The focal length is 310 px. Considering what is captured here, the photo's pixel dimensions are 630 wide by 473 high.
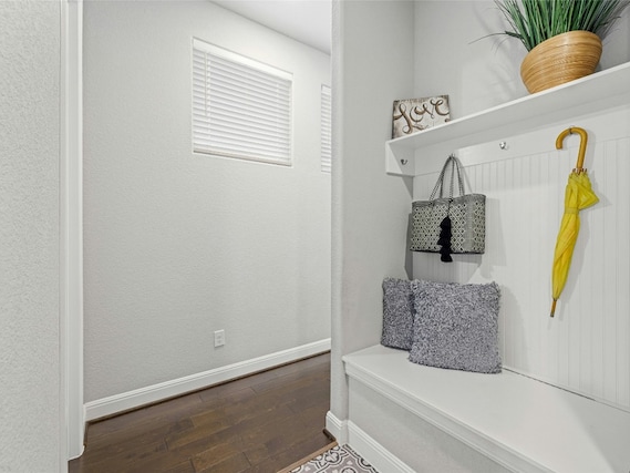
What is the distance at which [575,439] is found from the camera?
3.13ft

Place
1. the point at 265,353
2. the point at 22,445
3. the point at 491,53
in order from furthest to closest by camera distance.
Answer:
the point at 265,353
the point at 491,53
the point at 22,445

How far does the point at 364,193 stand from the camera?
66.5 inches

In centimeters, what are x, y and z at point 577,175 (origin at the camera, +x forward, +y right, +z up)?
(121, 106, 25)

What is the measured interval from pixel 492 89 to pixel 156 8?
82.6 inches

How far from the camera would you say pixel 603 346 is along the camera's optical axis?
1165 millimetres

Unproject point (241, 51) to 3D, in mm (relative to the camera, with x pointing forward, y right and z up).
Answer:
(2403, -550, 1406)

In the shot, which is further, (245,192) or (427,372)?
(245,192)

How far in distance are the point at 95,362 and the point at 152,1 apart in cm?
224

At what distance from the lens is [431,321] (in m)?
1.47

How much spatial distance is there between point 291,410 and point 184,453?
608 mm

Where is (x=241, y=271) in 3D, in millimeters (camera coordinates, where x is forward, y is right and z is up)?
(2413, -552, -270)

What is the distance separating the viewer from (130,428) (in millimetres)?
1799

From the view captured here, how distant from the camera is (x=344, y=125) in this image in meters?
1.60

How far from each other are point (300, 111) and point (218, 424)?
2.35 m

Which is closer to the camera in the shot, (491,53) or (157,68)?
(491,53)

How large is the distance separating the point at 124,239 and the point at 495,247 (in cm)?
212

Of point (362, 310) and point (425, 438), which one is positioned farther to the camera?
point (362, 310)

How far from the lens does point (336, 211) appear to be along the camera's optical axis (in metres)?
1.65

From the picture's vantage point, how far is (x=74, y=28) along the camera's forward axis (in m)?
1.52

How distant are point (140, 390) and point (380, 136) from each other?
2.13 meters

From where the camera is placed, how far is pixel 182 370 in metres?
2.17

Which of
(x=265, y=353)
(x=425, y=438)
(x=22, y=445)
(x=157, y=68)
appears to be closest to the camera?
(x=22, y=445)
